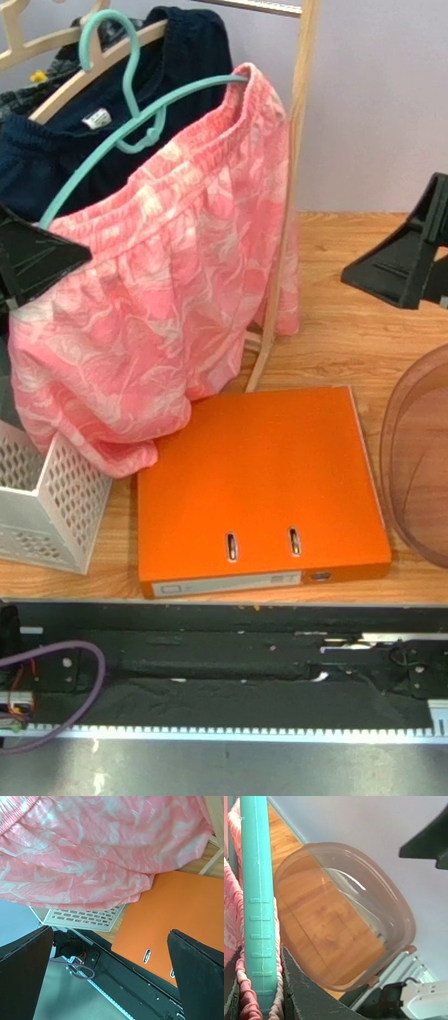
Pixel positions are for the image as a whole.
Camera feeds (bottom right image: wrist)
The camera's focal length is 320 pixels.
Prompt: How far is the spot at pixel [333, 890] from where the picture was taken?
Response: 37.6 inches.

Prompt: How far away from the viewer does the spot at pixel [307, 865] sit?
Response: 34.8 inches.

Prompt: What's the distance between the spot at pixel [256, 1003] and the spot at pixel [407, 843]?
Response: 13.5 inches.

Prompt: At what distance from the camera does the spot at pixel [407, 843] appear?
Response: 15.9 inches.

